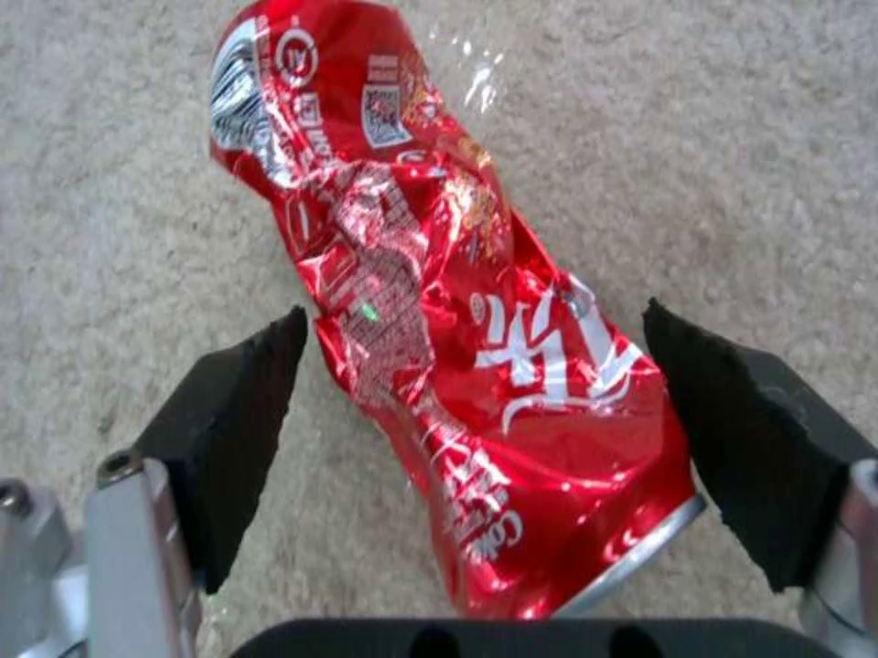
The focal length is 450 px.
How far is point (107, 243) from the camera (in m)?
0.164
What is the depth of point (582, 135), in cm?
14.5
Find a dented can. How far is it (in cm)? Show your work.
Location: (513, 368)
Edge pixels: (325, 356), (538, 241)
Size in pixels = √((538 - 325)² + (356 - 241)²) = 242 px
True size ≈ 5.8 cm
Distance = focal length × true size / size in pixels = 450 × 5.8 / 242 = 10.8 cm
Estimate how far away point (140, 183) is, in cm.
16.7
